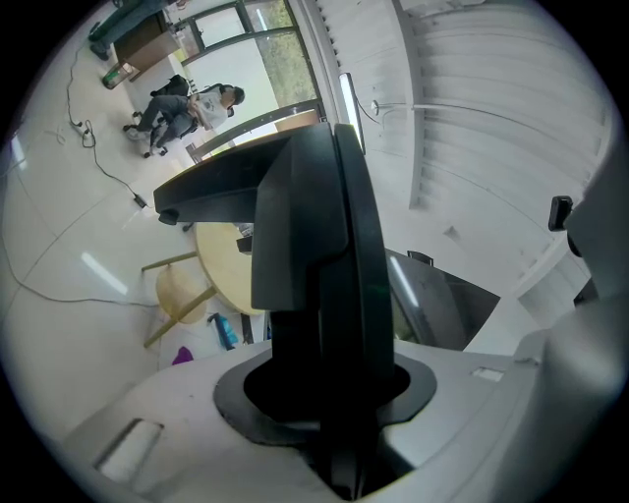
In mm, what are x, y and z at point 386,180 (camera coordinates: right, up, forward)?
(1148, 1176, 2148)

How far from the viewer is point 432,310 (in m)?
0.542

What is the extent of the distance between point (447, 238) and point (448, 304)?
4.427 feet

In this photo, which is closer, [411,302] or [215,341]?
[411,302]

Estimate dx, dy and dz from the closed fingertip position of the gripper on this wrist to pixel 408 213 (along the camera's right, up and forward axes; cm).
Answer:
(126.0, 58.6, 170.9)

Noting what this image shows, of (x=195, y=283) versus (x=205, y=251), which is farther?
(x=195, y=283)

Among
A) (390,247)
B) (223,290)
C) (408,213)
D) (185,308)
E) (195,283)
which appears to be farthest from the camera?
(408,213)

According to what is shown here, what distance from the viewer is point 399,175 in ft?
6.064

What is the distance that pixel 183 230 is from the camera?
118.2 cm

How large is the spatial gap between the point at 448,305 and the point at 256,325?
1569 millimetres

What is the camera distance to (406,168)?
1.670 m

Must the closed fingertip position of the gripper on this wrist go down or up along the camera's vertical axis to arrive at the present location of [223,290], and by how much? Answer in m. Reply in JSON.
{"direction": "down", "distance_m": 0.076}

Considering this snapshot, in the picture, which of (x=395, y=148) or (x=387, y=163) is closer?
(x=395, y=148)

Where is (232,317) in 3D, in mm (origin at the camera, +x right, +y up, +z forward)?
(-853, -670, 1321)

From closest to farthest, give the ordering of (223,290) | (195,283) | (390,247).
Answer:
1. (223,290)
2. (195,283)
3. (390,247)

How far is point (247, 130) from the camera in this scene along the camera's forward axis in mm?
1855

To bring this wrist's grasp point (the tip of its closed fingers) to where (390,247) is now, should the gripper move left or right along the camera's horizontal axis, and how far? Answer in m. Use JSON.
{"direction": "right", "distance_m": 0.823}

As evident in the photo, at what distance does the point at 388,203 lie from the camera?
2.056 metres

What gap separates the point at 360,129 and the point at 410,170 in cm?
81.5

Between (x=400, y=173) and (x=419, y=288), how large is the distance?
186.6 cm

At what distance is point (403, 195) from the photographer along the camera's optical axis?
2003 mm

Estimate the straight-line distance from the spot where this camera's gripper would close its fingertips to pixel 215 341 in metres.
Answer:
1.347

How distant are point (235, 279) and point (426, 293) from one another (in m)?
0.899

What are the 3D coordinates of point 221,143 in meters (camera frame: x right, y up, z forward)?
(-1.521, 1.746, 1.828)

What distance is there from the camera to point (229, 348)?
0.935 meters

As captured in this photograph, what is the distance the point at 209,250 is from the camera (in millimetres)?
483

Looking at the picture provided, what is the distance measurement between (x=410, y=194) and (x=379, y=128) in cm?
104.9
